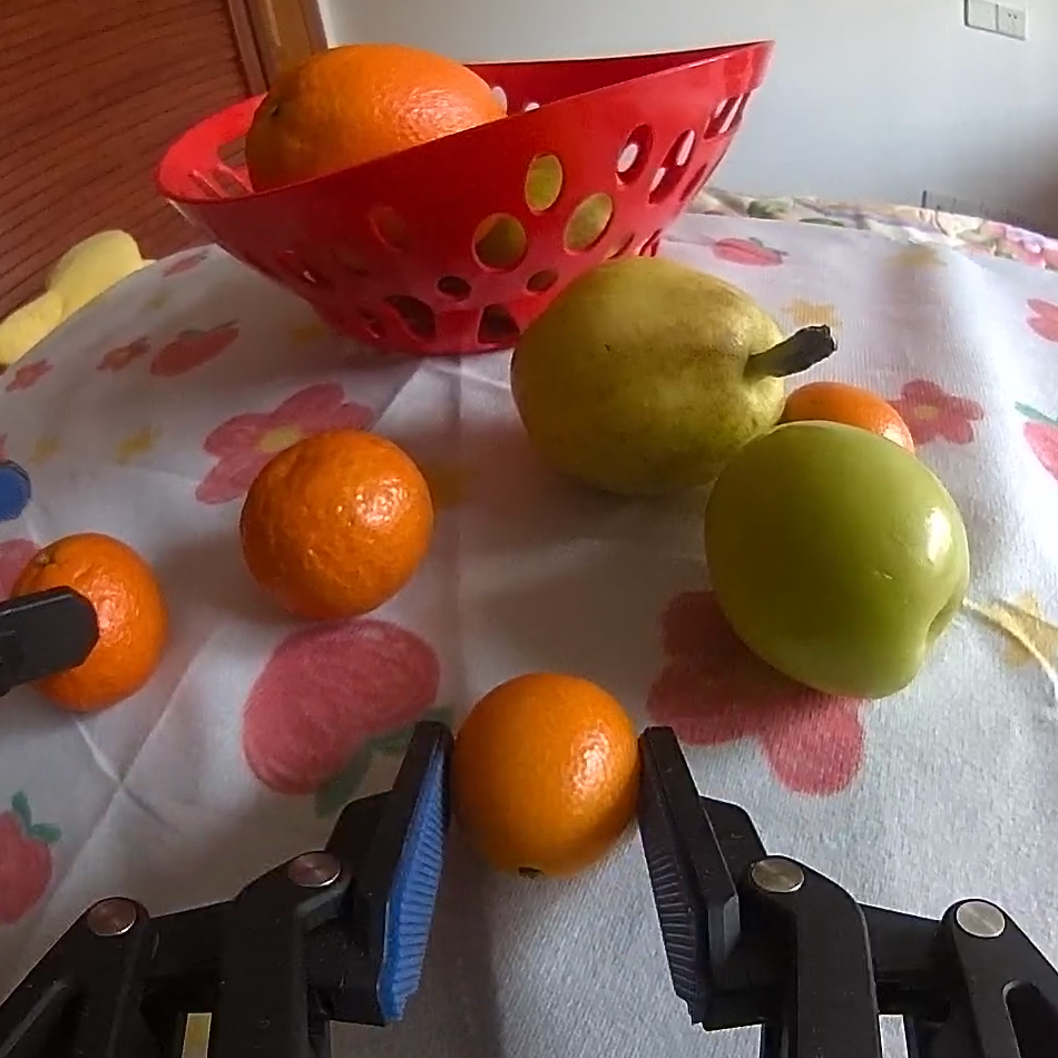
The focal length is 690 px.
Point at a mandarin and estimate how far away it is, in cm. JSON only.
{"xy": [335, 521], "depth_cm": 14.1}
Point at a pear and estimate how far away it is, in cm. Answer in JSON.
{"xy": [650, 374], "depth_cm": 14.0}
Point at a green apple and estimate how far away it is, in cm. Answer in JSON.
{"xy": [834, 552], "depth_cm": 11.0}
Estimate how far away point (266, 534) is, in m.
0.142
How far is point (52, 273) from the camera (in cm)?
55.2
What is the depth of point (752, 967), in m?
0.065
